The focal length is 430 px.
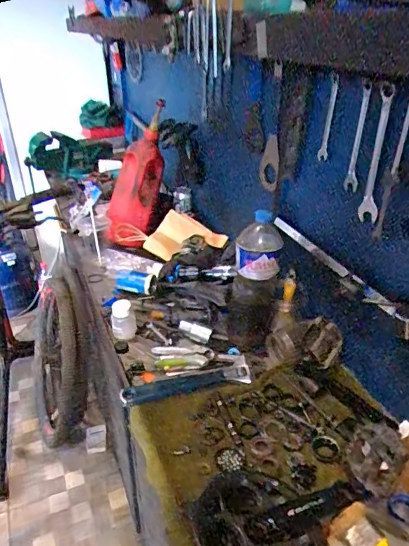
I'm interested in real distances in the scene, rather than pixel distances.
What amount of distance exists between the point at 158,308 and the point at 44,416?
1.062 m

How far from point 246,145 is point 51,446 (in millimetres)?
1324

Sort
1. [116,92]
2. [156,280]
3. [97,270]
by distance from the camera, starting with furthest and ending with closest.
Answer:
[116,92] → [97,270] → [156,280]

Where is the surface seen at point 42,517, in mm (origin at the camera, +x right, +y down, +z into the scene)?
(-562, 846, 1499)

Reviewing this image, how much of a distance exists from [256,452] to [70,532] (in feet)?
3.612

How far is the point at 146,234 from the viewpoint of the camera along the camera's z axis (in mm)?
1306

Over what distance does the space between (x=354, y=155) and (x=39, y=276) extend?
1.993 meters

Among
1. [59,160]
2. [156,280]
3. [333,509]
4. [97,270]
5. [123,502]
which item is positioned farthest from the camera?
[59,160]

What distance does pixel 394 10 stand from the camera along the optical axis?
64.3 centimetres

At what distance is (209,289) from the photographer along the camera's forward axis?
3.348 ft

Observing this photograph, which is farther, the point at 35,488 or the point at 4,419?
the point at 4,419

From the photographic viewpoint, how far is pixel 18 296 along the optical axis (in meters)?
2.357

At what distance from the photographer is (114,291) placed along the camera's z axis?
44.07 inches

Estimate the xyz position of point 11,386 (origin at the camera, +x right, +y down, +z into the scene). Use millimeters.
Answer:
(-862, 507, 1936)

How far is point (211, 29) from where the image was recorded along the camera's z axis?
2.002 feet

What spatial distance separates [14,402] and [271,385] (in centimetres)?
146.6

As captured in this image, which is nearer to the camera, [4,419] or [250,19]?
[250,19]

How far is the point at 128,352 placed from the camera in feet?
3.063

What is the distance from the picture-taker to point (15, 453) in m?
1.661

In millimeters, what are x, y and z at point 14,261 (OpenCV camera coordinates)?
(-1012, -61, 2306)

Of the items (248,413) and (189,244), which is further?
(189,244)

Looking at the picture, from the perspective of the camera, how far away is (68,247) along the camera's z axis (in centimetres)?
141.0

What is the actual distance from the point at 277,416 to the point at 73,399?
1.221m
